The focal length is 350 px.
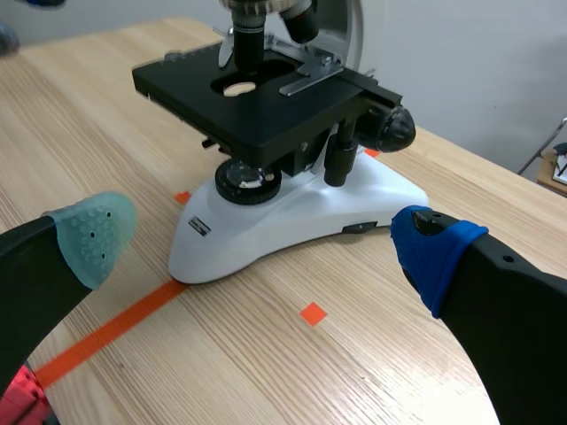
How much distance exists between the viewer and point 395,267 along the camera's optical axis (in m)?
0.38

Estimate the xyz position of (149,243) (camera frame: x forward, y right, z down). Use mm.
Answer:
(378, -153, 36)

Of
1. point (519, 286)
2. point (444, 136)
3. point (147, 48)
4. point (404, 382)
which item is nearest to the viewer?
point (519, 286)

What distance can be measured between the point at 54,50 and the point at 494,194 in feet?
2.79

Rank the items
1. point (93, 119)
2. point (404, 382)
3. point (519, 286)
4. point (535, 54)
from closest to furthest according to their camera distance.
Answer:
point (519, 286) < point (404, 382) < point (93, 119) < point (535, 54)

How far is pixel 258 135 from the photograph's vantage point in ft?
0.70

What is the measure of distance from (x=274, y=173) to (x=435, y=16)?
1.10m

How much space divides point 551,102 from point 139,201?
144.8 centimetres

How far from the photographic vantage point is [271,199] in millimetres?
339

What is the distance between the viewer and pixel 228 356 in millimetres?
300

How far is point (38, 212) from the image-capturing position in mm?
397

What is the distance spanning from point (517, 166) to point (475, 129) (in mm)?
247

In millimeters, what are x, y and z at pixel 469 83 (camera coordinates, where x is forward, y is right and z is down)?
(1247, 657, -462)

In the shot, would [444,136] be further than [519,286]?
Yes

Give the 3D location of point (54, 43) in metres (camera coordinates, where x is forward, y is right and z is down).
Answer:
(0.717, -0.492, -0.350)

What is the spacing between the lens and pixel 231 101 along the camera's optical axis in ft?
0.79

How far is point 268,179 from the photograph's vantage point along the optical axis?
1.118 feet

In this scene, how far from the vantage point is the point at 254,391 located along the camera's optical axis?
282 mm

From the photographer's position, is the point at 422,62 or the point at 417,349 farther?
the point at 422,62

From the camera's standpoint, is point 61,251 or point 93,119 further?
point 93,119

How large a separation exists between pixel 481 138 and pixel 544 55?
1.093 ft

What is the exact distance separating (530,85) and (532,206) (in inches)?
40.28

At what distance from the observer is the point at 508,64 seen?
1189mm
